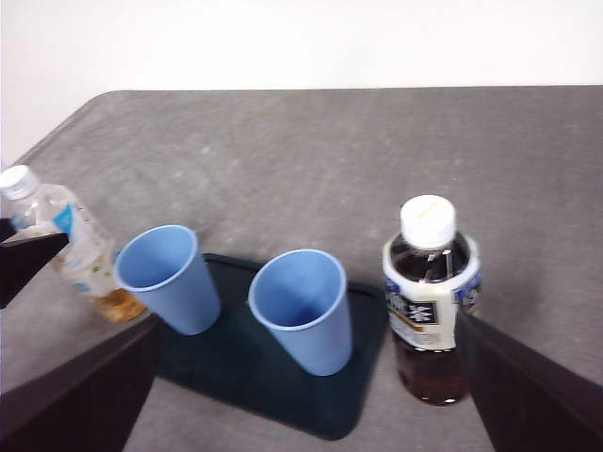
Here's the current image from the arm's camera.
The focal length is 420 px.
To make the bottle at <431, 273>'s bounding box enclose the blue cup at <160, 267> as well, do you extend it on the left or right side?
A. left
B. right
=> A.
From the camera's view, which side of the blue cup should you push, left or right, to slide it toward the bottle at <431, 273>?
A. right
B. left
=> B.
